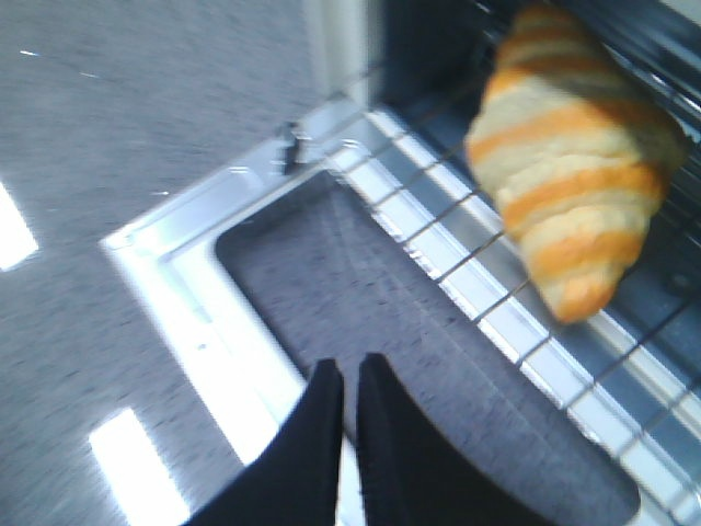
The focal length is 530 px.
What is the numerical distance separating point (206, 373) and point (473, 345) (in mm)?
141

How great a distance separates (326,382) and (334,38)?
0.217 m

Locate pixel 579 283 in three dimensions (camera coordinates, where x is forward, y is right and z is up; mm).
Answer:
(204, 85, -12)

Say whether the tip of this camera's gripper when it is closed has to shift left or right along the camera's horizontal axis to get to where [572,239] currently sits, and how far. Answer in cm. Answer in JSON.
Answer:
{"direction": "right", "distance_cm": 8.1}

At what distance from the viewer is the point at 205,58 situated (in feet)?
1.335

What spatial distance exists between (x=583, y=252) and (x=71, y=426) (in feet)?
0.833

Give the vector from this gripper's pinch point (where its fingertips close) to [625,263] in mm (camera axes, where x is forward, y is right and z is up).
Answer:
(87, 102, 27)

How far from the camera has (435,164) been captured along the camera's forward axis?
30.8 centimetres

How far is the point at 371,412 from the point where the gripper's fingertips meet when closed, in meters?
0.028

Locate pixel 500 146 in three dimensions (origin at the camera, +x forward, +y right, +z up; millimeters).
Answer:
(217, 59, 42)

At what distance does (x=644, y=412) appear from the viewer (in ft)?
0.787

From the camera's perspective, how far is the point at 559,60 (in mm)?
223

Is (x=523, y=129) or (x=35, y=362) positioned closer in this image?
(x=523, y=129)

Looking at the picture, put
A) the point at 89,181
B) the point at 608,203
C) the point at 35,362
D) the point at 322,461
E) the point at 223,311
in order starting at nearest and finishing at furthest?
the point at 322,461, the point at 608,203, the point at 223,311, the point at 35,362, the point at 89,181

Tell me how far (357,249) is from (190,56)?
21.0 cm

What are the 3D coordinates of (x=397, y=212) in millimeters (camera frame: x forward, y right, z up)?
(289, 23, 21)

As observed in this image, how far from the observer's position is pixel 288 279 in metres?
0.313

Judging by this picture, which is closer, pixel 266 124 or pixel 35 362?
pixel 35 362

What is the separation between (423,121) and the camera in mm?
320

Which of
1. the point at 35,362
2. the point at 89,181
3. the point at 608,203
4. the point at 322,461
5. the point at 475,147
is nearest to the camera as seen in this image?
the point at 322,461

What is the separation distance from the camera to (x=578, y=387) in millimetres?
244

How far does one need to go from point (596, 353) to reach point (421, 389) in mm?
87

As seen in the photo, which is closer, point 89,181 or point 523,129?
point 523,129

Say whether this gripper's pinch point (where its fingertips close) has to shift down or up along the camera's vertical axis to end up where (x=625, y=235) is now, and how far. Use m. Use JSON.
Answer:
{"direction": "up", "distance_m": 0.038}

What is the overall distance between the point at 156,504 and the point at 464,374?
0.538 feet

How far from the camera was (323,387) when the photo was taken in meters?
0.097

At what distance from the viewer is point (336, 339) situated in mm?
295
